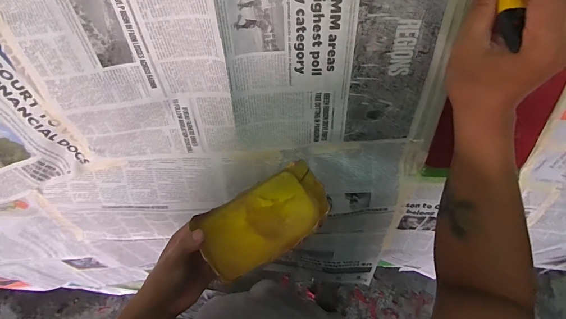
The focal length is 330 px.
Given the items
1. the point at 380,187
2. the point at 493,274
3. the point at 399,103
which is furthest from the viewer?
the point at 380,187

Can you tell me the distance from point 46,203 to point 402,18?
2.057 ft

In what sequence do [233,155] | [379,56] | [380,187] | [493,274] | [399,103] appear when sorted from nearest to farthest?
[493,274], [379,56], [399,103], [233,155], [380,187]

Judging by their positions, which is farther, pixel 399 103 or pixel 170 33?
pixel 399 103

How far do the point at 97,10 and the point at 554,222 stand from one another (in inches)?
33.49

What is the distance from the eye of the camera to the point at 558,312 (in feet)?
5.001

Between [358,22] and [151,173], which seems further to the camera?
[151,173]

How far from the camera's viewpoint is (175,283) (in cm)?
42.6

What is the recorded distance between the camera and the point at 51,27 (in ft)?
1.233

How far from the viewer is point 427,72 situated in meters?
0.422

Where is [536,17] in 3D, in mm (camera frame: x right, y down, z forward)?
(187, -105, 241)

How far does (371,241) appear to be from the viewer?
2.259ft

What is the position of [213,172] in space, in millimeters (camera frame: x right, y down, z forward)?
(-111, 21, 524)

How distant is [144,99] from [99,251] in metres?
0.456

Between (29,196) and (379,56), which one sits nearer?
(379,56)

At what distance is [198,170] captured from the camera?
0.522 meters

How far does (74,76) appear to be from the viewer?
41.1 cm

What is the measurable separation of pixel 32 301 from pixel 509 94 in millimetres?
1892

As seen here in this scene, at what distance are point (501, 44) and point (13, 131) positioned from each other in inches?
23.80

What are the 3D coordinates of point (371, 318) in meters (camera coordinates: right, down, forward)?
(0.393, 0.700, 1.445)

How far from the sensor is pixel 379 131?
49.0 centimetres

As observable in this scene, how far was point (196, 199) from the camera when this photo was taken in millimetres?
555

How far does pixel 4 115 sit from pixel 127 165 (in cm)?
16.9
